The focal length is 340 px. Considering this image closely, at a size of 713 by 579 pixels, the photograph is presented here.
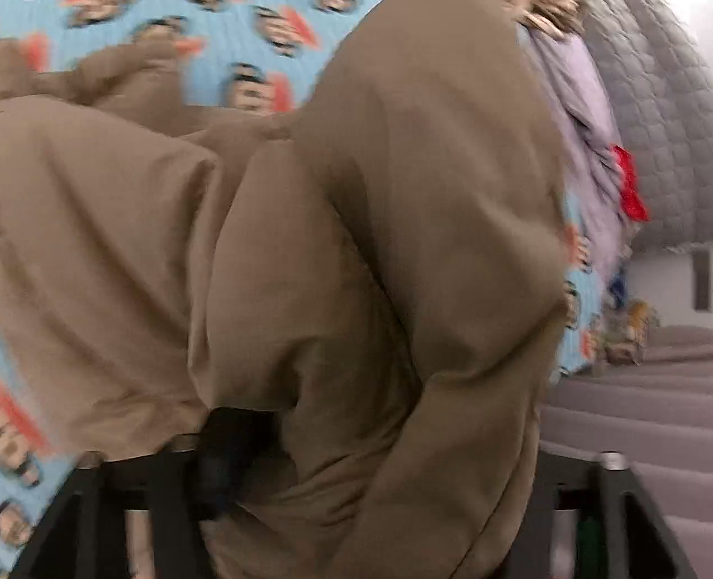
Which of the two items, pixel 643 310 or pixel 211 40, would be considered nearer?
pixel 211 40

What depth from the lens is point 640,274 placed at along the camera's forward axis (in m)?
0.953

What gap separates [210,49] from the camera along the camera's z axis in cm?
25.4

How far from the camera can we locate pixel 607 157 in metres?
0.644

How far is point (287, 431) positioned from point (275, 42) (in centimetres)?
37.1

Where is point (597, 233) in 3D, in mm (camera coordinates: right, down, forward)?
(545, -125, 637)

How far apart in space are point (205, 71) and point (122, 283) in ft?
0.783

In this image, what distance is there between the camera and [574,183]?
0.578 meters

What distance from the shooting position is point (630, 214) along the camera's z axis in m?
0.718

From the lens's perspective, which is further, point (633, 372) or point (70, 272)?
point (633, 372)

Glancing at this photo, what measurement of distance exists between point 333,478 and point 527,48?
0.777 metres

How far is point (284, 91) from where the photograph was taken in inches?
11.65

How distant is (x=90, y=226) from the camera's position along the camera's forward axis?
0.394 ft

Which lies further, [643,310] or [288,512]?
[643,310]

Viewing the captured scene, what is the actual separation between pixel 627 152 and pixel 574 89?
1.057 feet

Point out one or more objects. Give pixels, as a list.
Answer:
- grey quilted headboard (674, 118)
- tan puffer jacket (361, 219)

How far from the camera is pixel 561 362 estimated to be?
21.62 inches

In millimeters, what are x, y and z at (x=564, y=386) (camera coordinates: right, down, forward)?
(746, 348, 1049)
